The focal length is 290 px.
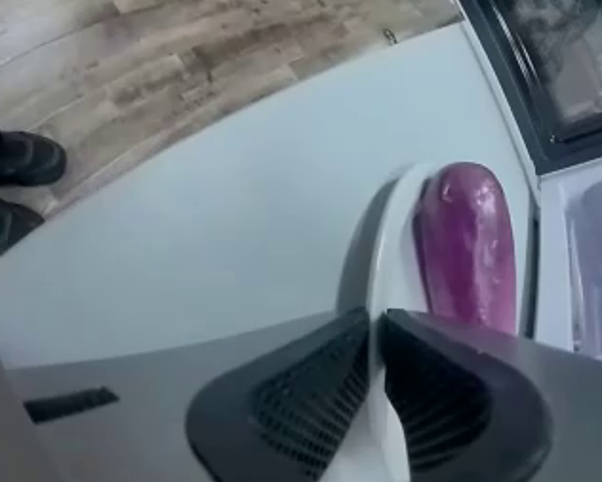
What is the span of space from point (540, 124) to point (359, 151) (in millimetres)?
371

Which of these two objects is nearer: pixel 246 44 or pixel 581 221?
pixel 581 221

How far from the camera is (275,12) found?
104.9 centimetres

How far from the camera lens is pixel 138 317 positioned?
3.05 inches

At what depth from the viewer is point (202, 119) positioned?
867mm

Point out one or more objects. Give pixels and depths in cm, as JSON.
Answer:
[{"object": "eggplant", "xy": [465, 242], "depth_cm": 11.6}]

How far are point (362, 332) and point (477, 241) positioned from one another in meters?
0.065

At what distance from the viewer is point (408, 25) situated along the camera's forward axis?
1.760 m

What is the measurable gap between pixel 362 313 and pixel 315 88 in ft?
0.332

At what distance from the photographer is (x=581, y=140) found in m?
0.261

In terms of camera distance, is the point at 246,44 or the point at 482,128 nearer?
the point at 482,128

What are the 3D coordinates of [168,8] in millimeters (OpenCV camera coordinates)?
(-509, -745, 789)

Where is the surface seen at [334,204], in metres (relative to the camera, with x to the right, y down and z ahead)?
(0.014, -0.015, 0.121)

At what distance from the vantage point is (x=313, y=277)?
0.111m

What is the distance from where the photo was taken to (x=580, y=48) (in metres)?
0.203

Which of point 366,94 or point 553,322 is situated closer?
point 366,94

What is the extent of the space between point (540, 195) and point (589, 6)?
28.6 centimetres

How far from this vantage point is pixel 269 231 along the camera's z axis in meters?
0.103
